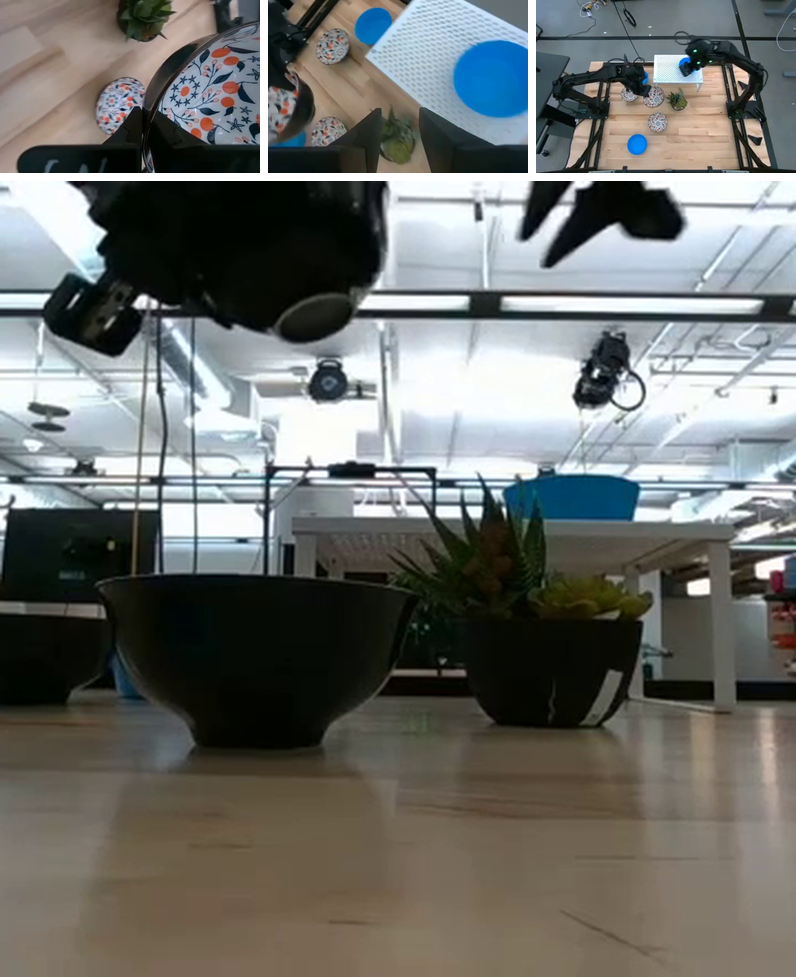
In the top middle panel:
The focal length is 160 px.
- Could you work out how far sideways the hand must move to line up with the blue mini bowl near (499, 76) (cm)?
- right by 17.4 cm
- Would the gripper still be short of the blue mini bowl near (499, 76) after advancing 30 cm in the direction it points?
- no
